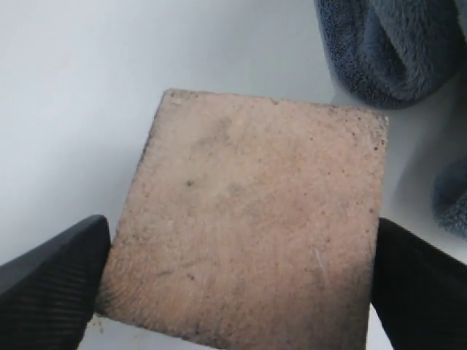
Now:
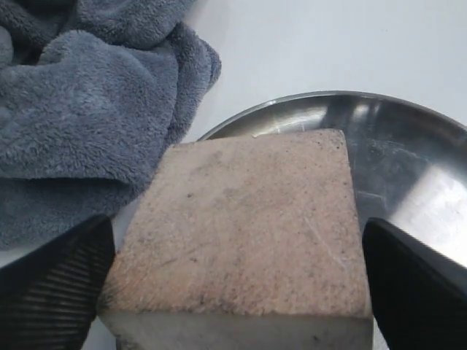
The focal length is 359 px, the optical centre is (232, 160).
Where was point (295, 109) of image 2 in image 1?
out of view
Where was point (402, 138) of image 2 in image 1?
out of view
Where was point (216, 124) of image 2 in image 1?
out of view
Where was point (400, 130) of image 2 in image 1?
out of view
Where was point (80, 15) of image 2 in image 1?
out of view
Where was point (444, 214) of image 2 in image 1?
out of view
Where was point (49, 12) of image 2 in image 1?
out of view
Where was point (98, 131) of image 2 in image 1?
out of view
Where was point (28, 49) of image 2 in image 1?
out of view
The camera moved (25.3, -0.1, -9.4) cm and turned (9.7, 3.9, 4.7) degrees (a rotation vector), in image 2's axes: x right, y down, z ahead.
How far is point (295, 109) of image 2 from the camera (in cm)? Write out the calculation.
Same point in image 1: out of view, so can't triangulate
Depth ≈ 25.7 cm
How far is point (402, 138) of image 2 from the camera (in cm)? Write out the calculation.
Same point in image 1: out of view, so can't triangulate
Depth ≈ 24.5 cm
